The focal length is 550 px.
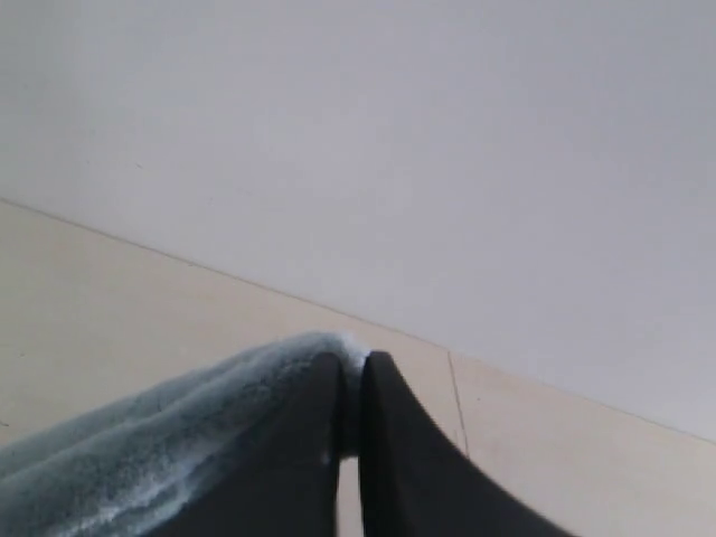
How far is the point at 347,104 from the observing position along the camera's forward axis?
538mm

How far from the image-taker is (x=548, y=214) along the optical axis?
2.051 ft

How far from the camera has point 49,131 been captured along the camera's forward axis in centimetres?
56.3

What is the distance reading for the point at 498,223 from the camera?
635 millimetres

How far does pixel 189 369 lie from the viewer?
1.869 feet

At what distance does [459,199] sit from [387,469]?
0.556 metres

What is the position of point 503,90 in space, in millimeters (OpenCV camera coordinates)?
(140, -147, 526)

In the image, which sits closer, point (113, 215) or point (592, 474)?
point (113, 215)

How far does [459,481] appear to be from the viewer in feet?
0.233

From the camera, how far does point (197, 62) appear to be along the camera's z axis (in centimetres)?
51.2

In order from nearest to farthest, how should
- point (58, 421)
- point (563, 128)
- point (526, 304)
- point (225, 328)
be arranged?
point (58, 421) → point (563, 128) → point (225, 328) → point (526, 304)

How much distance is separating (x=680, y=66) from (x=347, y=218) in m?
0.357

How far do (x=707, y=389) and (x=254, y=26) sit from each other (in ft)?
2.737

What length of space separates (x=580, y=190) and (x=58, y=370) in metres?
0.550

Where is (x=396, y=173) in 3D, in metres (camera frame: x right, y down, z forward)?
(0.043, -0.077, 0.591)

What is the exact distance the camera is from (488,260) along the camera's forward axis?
674 mm

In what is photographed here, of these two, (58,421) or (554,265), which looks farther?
(554,265)

